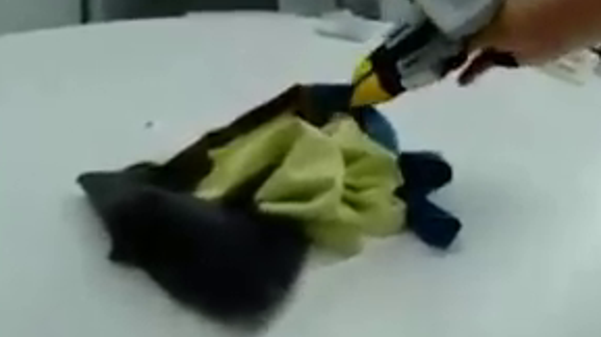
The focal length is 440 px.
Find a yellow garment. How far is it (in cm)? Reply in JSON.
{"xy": [335, 177], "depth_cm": 33.1}
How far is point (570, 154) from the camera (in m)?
0.643
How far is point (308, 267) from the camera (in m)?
0.330
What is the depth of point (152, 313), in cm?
26.6
